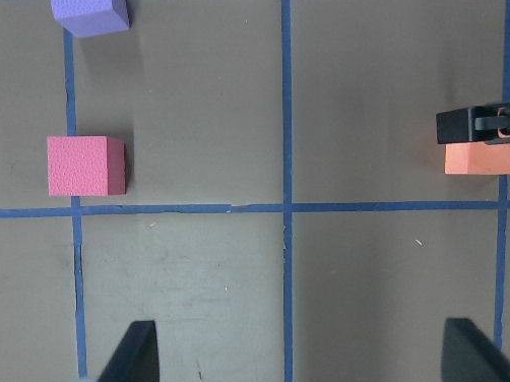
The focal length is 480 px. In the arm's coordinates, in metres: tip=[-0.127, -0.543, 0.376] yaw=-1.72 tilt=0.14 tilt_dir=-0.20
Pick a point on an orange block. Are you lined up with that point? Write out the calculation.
Orange block: pixel (467, 158)
Going straight down, the gripper lands at: (281, 227)
Offset right in the image ≈ 0.182 m
Offset up in the image ≈ 0.071 m
Image right, in the arm's axes = (cos(yaw), sin(yaw)) = (cos(-1.72), sin(-1.72)) = (-0.149, -0.989)
Image up, in the arm's axes = (-sin(yaw), cos(yaw)) = (0.989, -0.149)
Move = offset right × image right + offset up × image up = 0.182 × (-0.149, -0.989) + 0.071 × (0.989, -0.149) = (0.043, -0.191) m
Target = tip + move = (-0.127, -0.543) + (0.043, -0.191) = (-0.084, -0.734) m
Length of the move = √(0.043² + (-0.191)²) = 0.196 m
Lined up (within 0.02 m)? 0.196 ≥ 0.02, so no
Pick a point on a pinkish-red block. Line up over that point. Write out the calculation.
Pinkish-red block: pixel (84, 164)
Going straight down, the gripper lands at: (281, 227)
Offset right in the image ≈ -0.196 m
Offset up in the image ≈ 0.071 m
Image right, in the arm's axes = (cos(yaw), sin(yaw)) = (cos(-1.72), sin(-1.72)) = (-0.149, -0.989)
Image up, in the arm's axes = (-sin(yaw), cos(yaw)) = (0.989, -0.149)
Move = offset right × image right + offset up × image up = -0.196 × (-0.149, -0.989) + 0.071 × (0.989, -0.149) = (0.099, 0.183) m
Target = tip + move = (-0.127, -0.543) + (0.099, 0.183) = (-0.028, -0.360) m
Length of the move = √(0.099² + 0.183²) = 0.208 m
Lined up before the move (within 0.02 m)? 0.208 ≥ 0.02, so no
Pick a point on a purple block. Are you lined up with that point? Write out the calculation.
Purple block: pixel (88, 2)
Going straight down, the gripper lands at: (281, 227)
Offset right in the image ≈ -0.184 m
Offset up in the image ≈ 0.225 m
Image right, in the arm's axes = (cos(yaw), sin(yaw)) = (cos(-1.72), sin(-1.72)) = (-0.149, -0.989)
Image up, in the arm's axes = (-sin(yaw), cos(yaw)) = (0.989, -0.149)
Move = offset right × image right + offset up × image up = -0.184 × (-0.149, -0.989) + 0.225 × (0.989, -0.149) = (0.250, 0.148) m
Target = tip + move = (-0.127, -0.543) + (0.250, 0.148) = (0.123, -0.395) m
Length of the move = √(0.250² + 0.148²) = 0.291 m
Lined up (within 0.02 m)? 0.291 ≥ 0.02, so no
